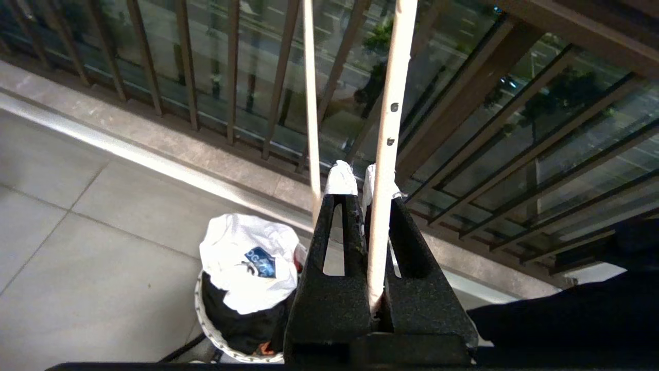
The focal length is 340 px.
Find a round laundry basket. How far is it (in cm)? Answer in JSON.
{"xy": [211, 333], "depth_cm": 86.7}
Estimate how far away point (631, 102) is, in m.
0.603
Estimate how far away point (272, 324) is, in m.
0.914
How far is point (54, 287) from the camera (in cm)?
107.9
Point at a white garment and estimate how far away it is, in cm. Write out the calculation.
Location: (248, 245)
Edge pixels: (246, 314), (250, 215)
Span in pixels = √((250 − 246)² + (314 − 215)²) = 99 px
Actual span ≈ 26.5 cm
Depth = focal length × actual span / span in pixels = 340 × 26.5 / 99 = 91.0 cm
